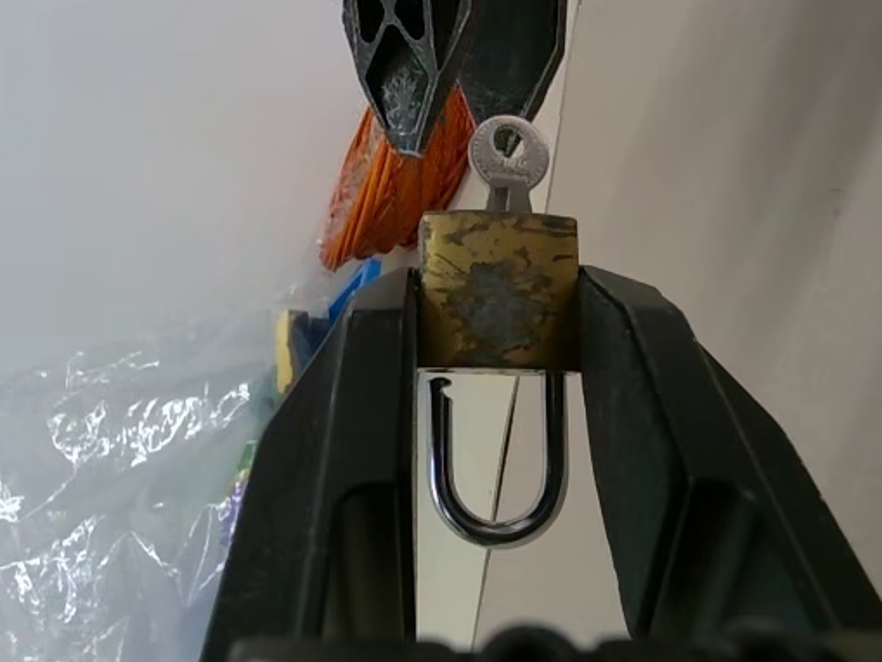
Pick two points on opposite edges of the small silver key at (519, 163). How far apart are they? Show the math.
Physical span ≈ 1.3 cm
Edge pixels: (470, 163), (548, 163)
Span in the image = 548 - 470 = 78 px
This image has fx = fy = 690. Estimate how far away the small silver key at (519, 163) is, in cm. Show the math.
Depth = focal length * physical span / span in the image = 690 * 1.3 / 78 = 11.5 cm
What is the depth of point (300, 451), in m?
0.064
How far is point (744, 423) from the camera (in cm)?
6.5
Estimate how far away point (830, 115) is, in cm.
18.9
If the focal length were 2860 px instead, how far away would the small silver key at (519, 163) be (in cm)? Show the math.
Depth = focal length * physical span / span in the image = 2860 * 1.3 / 78 = 47.7 cm
